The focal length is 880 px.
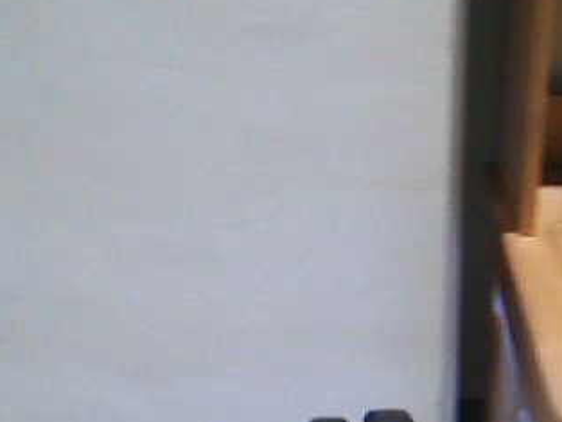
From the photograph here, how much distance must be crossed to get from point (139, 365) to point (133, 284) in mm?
86

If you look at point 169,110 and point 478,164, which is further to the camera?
point 478,164

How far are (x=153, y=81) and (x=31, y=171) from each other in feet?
0.47

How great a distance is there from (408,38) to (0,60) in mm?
345

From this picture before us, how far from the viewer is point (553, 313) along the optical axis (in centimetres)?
64.0

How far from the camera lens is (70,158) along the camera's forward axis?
81.1cm

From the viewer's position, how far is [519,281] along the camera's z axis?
0.70m

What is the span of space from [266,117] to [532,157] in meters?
0.23

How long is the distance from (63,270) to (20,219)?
6.0cm

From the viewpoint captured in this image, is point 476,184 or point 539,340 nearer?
point 539,340

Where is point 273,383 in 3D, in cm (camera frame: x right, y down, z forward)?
(-0.7, 16.8, 86.1)

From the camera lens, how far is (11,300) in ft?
2.84

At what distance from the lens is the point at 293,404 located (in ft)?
2.84

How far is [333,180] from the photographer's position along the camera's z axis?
2.577 feet

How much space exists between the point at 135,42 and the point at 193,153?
0.10 meters

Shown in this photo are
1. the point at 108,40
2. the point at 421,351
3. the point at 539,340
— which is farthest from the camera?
the point at 421,351

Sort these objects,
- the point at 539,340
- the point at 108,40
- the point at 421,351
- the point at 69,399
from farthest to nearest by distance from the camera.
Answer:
the point at 69,399 → the point at 421,351 → the point at 108,40 → the point at 539,340

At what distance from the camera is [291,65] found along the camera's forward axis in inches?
29.75

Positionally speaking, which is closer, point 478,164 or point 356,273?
point 356,273

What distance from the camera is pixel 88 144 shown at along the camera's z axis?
80.4cm

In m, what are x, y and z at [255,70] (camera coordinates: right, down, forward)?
(-0.020, -0.118, 0.762)

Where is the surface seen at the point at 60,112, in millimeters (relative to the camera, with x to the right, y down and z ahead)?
(-190, -85, 797)

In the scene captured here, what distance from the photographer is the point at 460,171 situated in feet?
2.56
